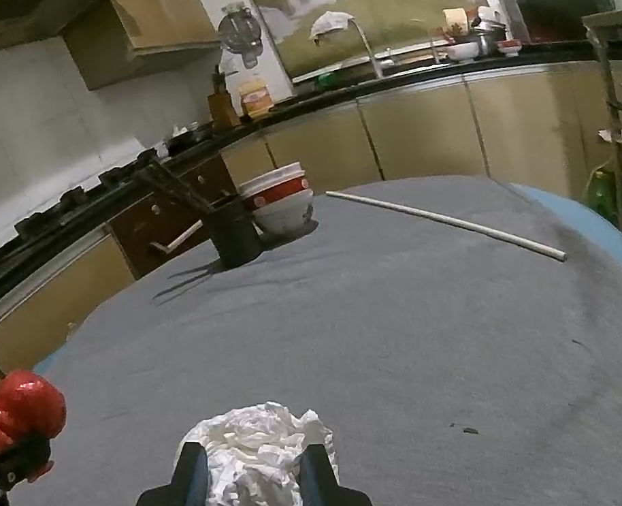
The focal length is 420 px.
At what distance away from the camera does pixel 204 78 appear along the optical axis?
7.218ft

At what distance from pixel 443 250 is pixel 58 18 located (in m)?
1.714

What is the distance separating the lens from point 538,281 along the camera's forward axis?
1.226ft

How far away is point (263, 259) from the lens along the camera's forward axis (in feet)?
2.175

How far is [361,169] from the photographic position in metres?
1.669

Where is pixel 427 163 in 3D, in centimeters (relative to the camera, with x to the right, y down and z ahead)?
(45.5, -36.3, 157.8)

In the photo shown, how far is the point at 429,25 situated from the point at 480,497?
2.134 meters

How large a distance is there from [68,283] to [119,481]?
2.004 ft

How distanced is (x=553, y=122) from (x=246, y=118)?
5.108ft

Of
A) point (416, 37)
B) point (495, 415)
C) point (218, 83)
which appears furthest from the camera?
point (218, 83)

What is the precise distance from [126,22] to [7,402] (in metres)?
1.751

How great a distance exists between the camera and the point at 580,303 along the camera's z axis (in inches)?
12.68

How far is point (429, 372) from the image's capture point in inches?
12.41

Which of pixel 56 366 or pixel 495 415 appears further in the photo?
pixel 56 366

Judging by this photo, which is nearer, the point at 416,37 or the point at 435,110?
the point at 435,110

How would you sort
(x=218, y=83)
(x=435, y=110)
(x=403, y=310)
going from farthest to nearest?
(x=218, y=83)
(x=435, y=110)
(x=403, y=310)

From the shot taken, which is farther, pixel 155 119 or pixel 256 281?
pixel 155 119

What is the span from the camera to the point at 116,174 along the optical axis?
1.321m

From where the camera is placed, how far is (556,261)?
1.302 feet

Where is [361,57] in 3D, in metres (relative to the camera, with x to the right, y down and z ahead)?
(0.280, -1.008, 1.974)

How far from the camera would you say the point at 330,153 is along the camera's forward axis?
1684 mm

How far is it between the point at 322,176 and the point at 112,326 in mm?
1245

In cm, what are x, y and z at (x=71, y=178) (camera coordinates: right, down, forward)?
(-92.3, -33.7, 145.1)
